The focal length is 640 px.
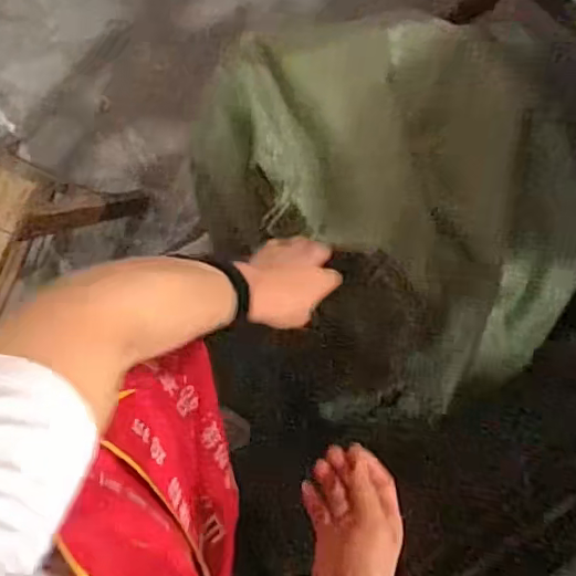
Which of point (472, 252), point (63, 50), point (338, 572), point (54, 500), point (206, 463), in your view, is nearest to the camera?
point (54, 500)

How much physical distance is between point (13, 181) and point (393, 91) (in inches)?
18.77

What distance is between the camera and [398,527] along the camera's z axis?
0.485 metres

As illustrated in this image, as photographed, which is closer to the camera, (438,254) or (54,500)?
(54,500)

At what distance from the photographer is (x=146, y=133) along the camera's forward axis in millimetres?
1185

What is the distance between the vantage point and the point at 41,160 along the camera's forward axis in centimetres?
122.3

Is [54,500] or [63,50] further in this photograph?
[63,50]

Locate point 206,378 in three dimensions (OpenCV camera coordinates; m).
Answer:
(-0.104, 0.114, 0.779)

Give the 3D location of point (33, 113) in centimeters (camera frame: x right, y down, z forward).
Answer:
(-50.1, -33.9, 121.2)

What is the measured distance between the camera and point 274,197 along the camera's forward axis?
714mm

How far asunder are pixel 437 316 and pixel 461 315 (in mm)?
33

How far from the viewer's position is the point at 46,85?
120.3 centimetres

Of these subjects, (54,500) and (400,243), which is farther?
(400,243)

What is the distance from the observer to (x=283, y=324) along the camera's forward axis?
546mm

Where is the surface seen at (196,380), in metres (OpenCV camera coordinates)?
(-0.114, 0.115, 0.763)

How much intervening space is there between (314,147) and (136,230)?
602mm

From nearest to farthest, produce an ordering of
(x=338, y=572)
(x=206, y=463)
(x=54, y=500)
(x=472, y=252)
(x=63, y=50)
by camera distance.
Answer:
(x=54, y=500)
(x=338, y=572)
(x=206, y=463)
(x=472, y=252)
(x=63, y=50)

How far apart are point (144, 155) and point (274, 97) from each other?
0.487 meters

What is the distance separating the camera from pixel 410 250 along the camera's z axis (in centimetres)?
84.1

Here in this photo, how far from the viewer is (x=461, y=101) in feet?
2.643

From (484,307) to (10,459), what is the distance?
0.683 meters

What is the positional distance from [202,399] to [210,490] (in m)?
0.114

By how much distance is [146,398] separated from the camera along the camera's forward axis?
63.3 cm
